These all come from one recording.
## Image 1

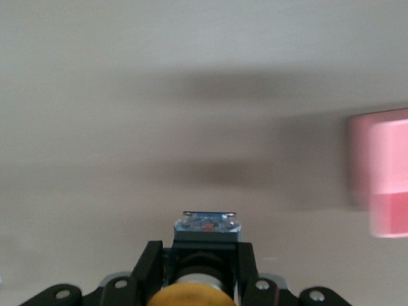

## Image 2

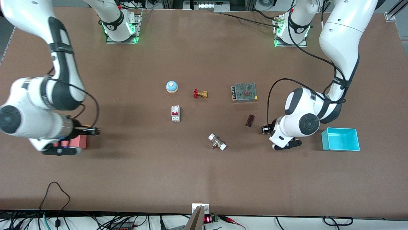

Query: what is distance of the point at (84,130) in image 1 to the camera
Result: around 33.8 cm
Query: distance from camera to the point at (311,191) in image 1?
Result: around 33.6 cm
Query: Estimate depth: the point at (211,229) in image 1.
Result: around 16.4 cm
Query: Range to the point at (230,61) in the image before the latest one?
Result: around 30.4 cm
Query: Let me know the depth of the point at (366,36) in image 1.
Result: around 28.6 cm
